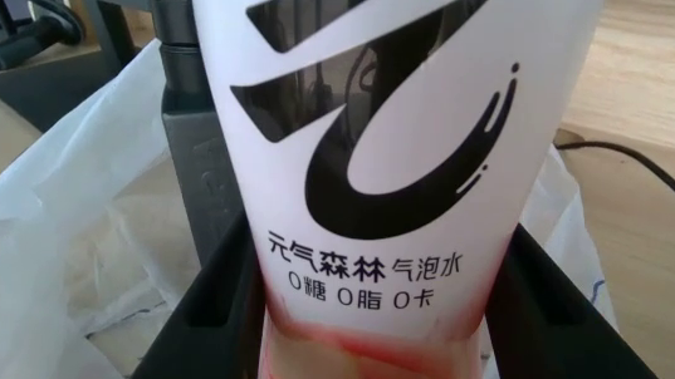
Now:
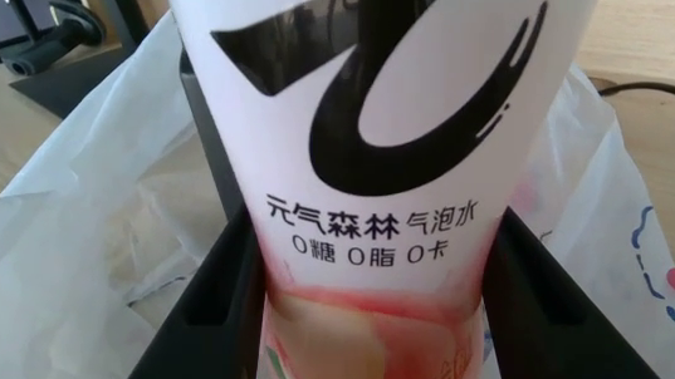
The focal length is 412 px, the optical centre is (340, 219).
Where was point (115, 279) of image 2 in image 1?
[74, 307]
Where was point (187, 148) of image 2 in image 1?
[160, 172]
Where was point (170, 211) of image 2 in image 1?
[138, 237]
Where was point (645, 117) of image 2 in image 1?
[605, 173]
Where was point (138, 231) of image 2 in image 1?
[103, 257]
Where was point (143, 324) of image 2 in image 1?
[102, 358]
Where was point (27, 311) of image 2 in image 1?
out of view
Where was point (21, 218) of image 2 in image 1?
out of view
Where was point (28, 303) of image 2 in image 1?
out of view
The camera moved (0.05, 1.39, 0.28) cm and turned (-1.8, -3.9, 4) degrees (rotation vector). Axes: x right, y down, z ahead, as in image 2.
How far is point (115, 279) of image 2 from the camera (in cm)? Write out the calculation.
Match in image 1: (74, 307)
Lens distortion: small
Corrected for the turn = (74, 307) rotated by (1.8, 3.9, -4) degrees = (120, 307)
Parallax in y = 307 - 279 = 28 px
Pixels from centre = 307 - 219 = 88 px
Depth = (focal length * move down - pixels from centre * move ahead) / parallax = (412 * 1.39 - 88 * 0.28) / 28 = (572.68 - 24.64) / 28 = 548.04 / 28 = 19.6 cm
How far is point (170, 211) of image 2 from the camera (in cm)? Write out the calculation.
Match in image 1: (138, 237)
Lens distortion: small
Corrected for the turn = (138, 237) rotated by (1.8, 3.9, -4) degrees = (173, 236)
Parallax in y = 236 - 211 = 25 px
Pixels from centre = 236 - 219 = 17 px
Depth = (focal length * move down - pixels from centre * move ahead) / parallax = (412 * 1.39 - 17 * 0.28) / 25 = (572.68 - 4.76) / 25 = 567.92 / 25 = 22.7 cm
